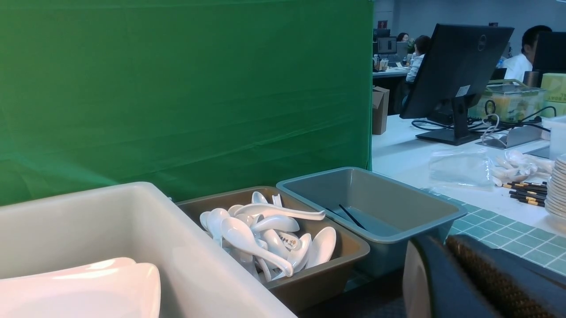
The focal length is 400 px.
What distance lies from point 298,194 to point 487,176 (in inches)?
23.16

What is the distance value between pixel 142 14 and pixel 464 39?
3.856 feet

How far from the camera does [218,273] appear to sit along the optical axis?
16.48 inches

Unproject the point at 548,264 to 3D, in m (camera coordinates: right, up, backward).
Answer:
(0.464, -0.177, -0.704)

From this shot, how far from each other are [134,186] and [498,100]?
163.5 cm

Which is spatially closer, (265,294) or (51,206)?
(265,294)

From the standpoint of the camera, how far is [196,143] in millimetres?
699

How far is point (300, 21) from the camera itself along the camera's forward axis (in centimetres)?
74.9

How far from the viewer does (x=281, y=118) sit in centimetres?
79.0

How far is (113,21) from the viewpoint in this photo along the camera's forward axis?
22.43 inches

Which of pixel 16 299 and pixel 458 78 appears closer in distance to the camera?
pixel 16 299

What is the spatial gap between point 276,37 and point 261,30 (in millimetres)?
34

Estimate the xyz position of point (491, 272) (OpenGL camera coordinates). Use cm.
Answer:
(4.7, -2.5, -9.2)

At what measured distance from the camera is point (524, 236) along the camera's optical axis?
2.639ft

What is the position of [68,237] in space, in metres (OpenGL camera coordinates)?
(-0.311, -0.107, -0.579)

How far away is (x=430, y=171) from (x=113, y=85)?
0.923 metres

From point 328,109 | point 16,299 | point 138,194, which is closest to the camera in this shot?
point 16,299

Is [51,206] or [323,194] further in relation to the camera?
[323,194]

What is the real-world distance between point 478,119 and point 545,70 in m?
0.619

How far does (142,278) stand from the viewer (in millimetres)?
542

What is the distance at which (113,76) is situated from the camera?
1.935ft

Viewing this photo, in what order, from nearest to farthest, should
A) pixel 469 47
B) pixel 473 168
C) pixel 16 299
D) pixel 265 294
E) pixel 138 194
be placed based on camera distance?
pixel 265 294
pixel 16 299
pixel 138 194
pixel 473 168
pixel 469 47

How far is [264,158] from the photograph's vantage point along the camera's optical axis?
0.795 m
